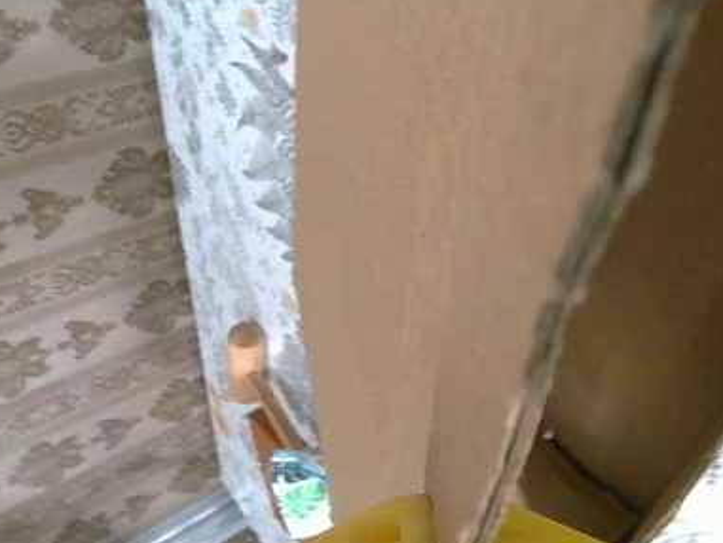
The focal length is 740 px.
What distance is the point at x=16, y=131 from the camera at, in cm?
52.8 cm.
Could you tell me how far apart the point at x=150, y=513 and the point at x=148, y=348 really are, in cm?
26.6 cm.
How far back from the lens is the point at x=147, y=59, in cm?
54.8 cm.
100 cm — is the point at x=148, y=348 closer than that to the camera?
Yes.
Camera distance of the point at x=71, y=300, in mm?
642 mm.
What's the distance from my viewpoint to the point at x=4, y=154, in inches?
21.0 in.
